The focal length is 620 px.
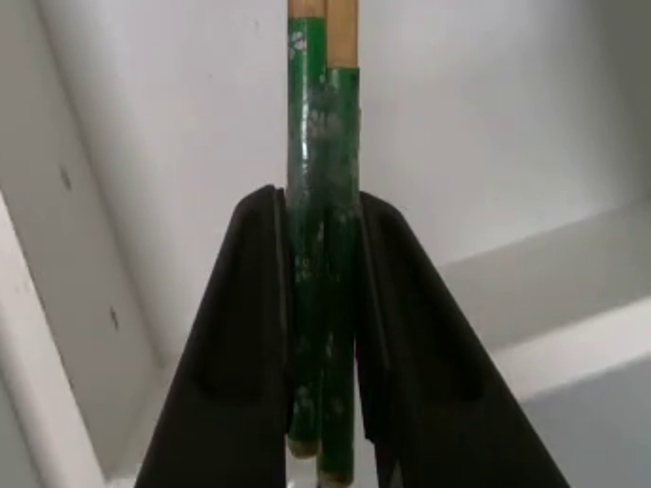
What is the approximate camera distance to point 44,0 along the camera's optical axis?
11.54 inches

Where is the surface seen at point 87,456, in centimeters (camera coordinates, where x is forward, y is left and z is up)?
(17.7, 7.0, -6.3)

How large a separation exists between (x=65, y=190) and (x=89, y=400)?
96 millimetres

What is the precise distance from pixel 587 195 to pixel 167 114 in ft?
0.722

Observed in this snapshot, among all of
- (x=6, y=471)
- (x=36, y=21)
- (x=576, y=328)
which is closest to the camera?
(x=6, y=471)

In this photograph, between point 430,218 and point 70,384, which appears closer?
point 70,384

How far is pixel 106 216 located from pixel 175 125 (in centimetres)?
5.7

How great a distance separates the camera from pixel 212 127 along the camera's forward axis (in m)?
0.308

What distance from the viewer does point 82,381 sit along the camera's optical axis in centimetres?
18.7

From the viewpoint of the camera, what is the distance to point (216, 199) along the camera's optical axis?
0.310 meters

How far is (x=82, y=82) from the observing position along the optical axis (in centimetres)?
29.9

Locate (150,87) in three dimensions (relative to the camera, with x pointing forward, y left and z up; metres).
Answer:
(0.303, 0.089, 0.079)

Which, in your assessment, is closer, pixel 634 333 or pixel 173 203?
pixel 634 333

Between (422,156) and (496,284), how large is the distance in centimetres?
8.2

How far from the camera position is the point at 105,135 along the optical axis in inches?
11.89

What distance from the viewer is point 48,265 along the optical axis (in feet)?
0.633

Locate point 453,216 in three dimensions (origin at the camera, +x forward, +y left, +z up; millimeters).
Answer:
(324, -65, 14)

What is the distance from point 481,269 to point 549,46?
12.3 centimetres

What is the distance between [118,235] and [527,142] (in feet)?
0.703

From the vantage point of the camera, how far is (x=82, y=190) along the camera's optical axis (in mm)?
272

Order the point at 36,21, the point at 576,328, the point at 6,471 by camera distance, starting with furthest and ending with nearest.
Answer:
1. the point at 36,21
2. the point at 576,328
3. the point at 6,471

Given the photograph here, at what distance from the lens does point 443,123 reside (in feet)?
1.050

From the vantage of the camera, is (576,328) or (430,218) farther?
(430,218)
